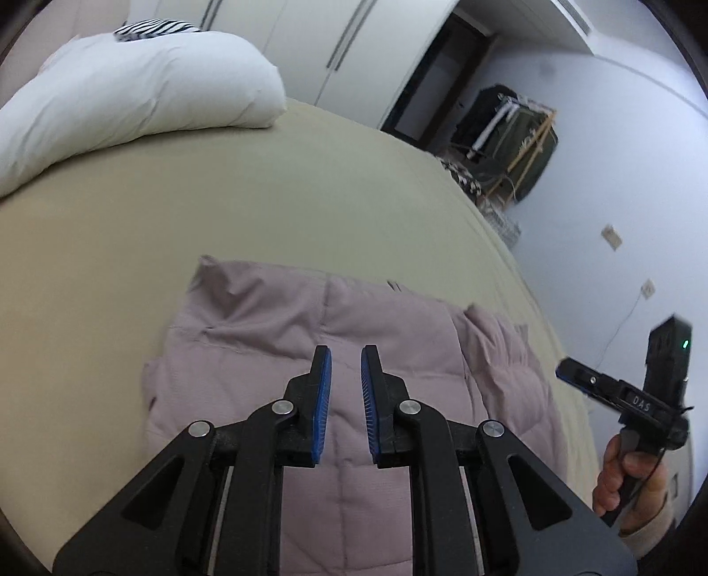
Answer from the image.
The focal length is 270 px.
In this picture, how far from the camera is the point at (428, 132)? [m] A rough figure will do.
about 3.09 meters
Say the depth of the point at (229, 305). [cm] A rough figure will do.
about 25 centimeters
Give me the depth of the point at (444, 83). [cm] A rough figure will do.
about 307 centimeters
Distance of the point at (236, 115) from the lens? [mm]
about 518 millimeters
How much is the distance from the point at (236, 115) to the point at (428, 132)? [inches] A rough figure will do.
about 130 inches
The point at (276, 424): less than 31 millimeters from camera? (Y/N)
N
